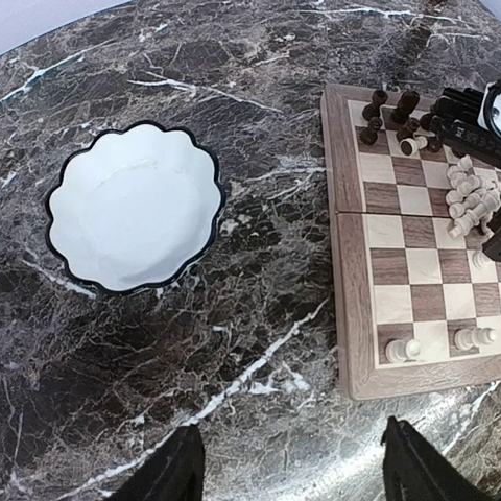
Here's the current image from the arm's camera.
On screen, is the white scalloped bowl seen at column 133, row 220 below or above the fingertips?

In the photo, the white scalloped bowl seen at column 133, row 220 is above the fingertips.

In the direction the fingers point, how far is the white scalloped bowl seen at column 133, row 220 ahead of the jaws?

19.6 cm along the approach axis.

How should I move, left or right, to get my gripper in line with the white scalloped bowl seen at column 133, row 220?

I'd say left.

